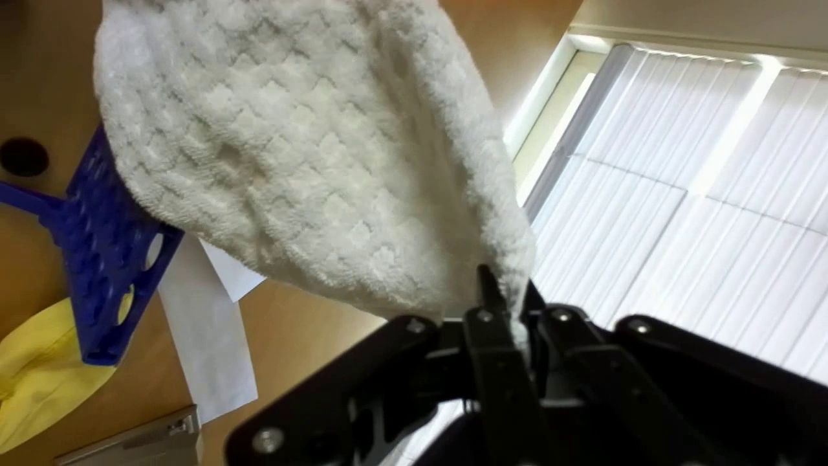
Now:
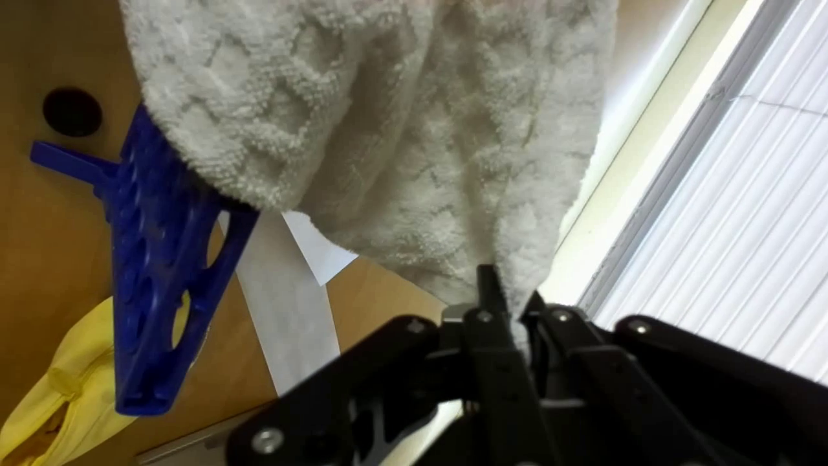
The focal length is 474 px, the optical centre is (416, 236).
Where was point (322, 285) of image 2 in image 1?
[235, 301]
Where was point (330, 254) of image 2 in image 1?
[242, 275]
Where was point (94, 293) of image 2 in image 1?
[28, 307]
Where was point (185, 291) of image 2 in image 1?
[131, 285]
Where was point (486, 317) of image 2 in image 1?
on the gripper
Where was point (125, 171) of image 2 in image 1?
[72, 205]
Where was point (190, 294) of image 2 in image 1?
[134, 287]
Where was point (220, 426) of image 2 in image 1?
[138, 430]
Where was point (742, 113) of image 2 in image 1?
[576, 167]
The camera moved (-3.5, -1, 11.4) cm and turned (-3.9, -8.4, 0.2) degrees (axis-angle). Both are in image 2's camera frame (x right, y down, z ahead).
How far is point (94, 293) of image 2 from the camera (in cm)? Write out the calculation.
In image 1: (28, 307)
Lens distortion: small
Without the rotation = (28, 307) rotated by (3.9, 8.4, -0.2) degrees = (135, 270)
Shift in x = 135 - 94 = 41 px
Pixels from centre = 135 - 416 = -281 px
Depth = (focal length × move right - pixels from centre × move ahead) / shift = (474 × (-3.5) - (-281) × 11.4) / 41 = (-1659 - (-3203.4)) / 41 = 1544.4 / 41 = 37.7 cm
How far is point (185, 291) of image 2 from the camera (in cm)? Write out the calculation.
In image 1: (131, 285)
Lens distortion: small
Without the rotation = (131, 285) rotated by (3.9, 8.4, -0.2) degrees = (220, 251)
Shift in y = 251 - 291 = -40 px
Pixels from centre = 251 - 236 = 15 px
Depth = (focal length × move down - pixels from centre × move ahead) / shift = (474 × (-1) - 15 × 11.4) / (-40) = (-474 - 171) / (-40) = -645 / (-40) = 16.1 cm
